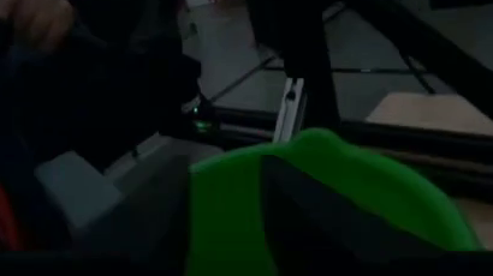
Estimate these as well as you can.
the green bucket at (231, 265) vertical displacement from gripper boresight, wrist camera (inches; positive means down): +4.9
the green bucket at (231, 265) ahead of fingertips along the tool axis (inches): 3.9
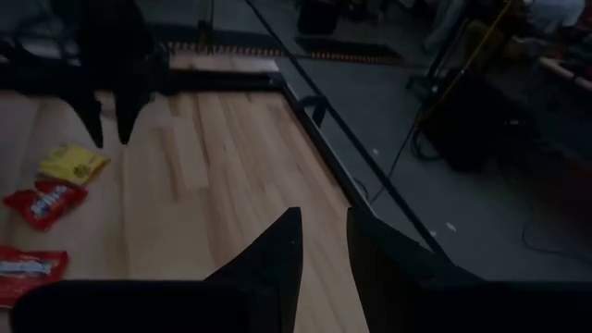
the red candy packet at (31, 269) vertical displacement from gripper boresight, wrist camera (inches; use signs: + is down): +7.3
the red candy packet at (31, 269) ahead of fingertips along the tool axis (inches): 7.8
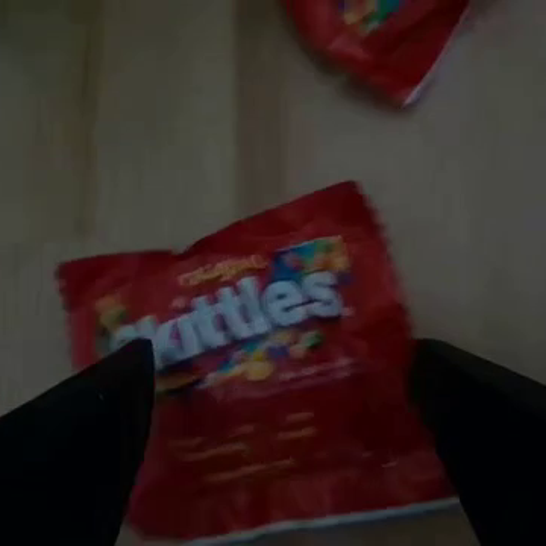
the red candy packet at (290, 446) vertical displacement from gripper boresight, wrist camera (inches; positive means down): +0.6
